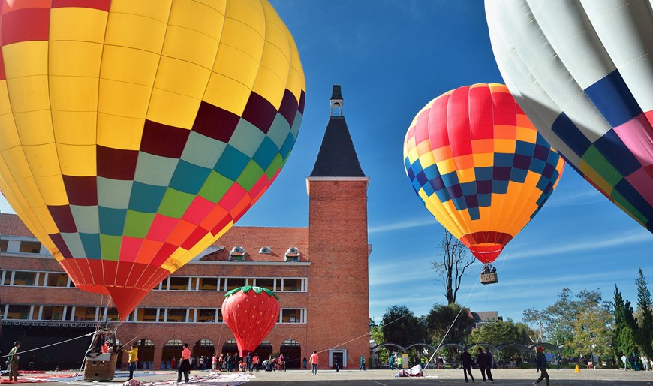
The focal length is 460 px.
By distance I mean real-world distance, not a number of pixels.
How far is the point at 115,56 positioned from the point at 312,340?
2845cm

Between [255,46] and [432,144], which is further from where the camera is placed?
[432,144]

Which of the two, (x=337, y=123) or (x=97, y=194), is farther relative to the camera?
(x=337, y=123)

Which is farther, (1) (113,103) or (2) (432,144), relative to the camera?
(2) (432,144)

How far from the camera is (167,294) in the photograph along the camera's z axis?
112 feet

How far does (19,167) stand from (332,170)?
2980 cm

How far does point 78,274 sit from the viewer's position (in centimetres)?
944

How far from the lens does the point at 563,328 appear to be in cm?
6681

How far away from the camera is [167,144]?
29.9ft

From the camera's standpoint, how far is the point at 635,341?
30.3m

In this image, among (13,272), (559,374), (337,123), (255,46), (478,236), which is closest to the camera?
(255,46)

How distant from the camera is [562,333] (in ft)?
219

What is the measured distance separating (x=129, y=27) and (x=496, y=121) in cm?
1204

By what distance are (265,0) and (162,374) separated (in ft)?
60.0

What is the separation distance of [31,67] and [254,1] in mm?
4701

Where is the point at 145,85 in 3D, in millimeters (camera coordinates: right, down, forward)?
(-3373, -1998, 8672)

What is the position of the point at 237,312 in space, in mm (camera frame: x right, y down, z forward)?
(-4222, 5682, 22031)

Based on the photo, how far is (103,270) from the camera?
9.30 metres

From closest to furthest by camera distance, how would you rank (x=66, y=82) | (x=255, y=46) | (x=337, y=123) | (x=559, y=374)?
(x=66, y=82)
(x=255, y=46)
(x=559, y=374)
(x=337, y=123)

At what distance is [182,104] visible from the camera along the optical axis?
9039 millimetres

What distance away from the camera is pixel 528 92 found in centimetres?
911

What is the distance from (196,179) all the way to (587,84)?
751 cm

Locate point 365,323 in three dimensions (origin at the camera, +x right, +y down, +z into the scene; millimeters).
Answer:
(2873, 9495, 33844)
